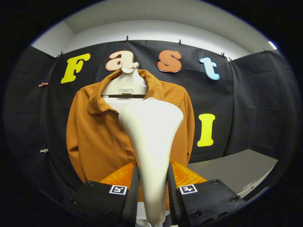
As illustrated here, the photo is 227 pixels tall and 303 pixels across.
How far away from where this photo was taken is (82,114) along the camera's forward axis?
0.902ft

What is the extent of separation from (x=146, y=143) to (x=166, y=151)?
2.8 centimetres

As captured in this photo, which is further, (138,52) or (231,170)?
(138,52)

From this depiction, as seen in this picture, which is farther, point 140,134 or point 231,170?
point 231,170

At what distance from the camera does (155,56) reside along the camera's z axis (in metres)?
0.727

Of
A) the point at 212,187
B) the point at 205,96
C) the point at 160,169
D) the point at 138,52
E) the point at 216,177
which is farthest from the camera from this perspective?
the point at 205,96

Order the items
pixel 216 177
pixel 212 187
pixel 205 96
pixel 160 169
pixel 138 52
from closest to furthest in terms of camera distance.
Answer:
1. pixel 212 187
2. pixel 160 169
3. pixel 216 177
4. pixel 138 52
5. pixel 205 96

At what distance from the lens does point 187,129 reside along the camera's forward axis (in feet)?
0.986

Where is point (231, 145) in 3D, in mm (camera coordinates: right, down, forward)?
(835, 376, 788)

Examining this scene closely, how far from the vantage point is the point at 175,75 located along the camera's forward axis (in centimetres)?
75.4

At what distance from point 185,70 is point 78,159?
3.057 feet

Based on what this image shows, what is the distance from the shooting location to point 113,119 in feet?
0.899

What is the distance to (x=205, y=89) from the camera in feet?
2.553

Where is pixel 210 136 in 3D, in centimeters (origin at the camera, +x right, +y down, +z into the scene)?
(51.6, 22.6, 78.7)

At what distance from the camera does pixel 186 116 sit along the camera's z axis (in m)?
0.307

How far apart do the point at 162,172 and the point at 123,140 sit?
7.65 inches

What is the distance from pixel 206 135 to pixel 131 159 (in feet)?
2.443

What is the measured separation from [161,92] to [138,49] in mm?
707

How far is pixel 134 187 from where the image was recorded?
0.231 ft

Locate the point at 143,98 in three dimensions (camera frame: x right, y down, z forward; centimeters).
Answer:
(-2.4, -5.3, 30.7)

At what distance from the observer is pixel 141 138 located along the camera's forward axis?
11.6 centimetres

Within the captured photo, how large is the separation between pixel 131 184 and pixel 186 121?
10.63 inches
